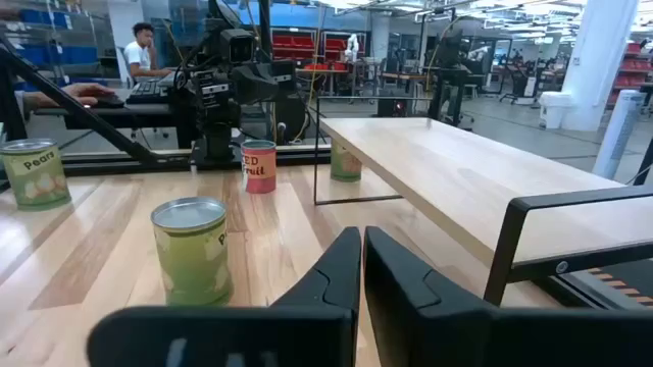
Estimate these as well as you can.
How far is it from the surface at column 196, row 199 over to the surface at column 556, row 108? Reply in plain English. roughly 452.1 cm
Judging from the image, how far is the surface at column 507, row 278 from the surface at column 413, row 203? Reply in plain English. Around 9.2 cm.
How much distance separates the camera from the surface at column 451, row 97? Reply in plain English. Close to 428.3 cm.
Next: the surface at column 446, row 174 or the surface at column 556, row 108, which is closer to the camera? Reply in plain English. The surface at column 446, row 174 sits closer.
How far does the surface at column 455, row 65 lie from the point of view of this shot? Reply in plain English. I'd say 416.0 cm.
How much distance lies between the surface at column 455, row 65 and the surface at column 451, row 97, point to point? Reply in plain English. I get 38.9 cm.
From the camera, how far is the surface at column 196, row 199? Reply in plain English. Approximately 34.3 cm.
